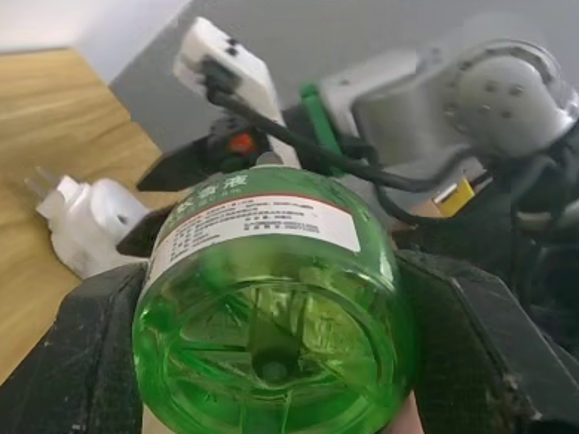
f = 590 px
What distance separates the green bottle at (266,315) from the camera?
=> 8.6cm
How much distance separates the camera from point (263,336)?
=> 8.8cm
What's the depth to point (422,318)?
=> 8.9cm
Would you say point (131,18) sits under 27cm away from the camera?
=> no
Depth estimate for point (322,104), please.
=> 31.5cm
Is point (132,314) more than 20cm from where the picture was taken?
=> no
